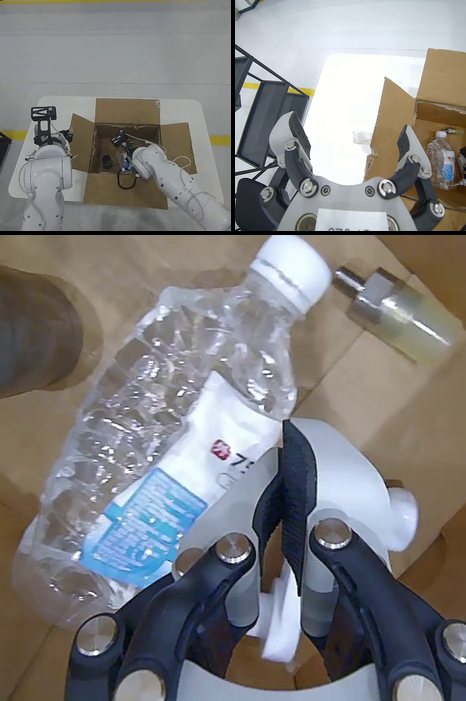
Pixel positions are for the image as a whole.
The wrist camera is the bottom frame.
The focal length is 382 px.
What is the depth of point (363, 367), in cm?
19.3
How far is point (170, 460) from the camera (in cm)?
14.5
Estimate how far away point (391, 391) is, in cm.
19.8
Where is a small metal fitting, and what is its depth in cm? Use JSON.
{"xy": [399, 315], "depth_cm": 16.5}
